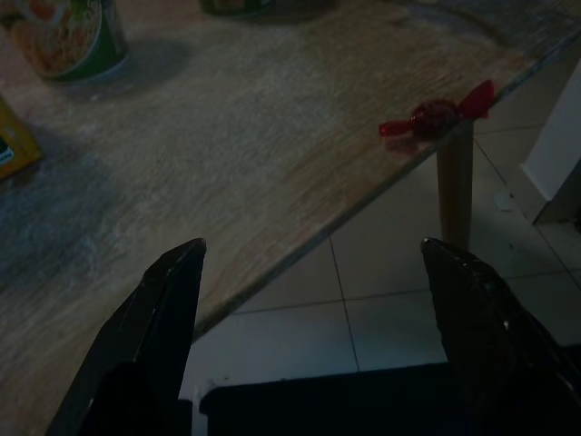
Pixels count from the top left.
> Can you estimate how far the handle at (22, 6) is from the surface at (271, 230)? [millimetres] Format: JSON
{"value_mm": null}
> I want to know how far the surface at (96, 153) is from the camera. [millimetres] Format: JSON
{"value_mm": 246}
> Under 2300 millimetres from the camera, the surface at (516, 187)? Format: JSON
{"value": true}
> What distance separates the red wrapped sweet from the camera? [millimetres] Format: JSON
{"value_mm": 232}
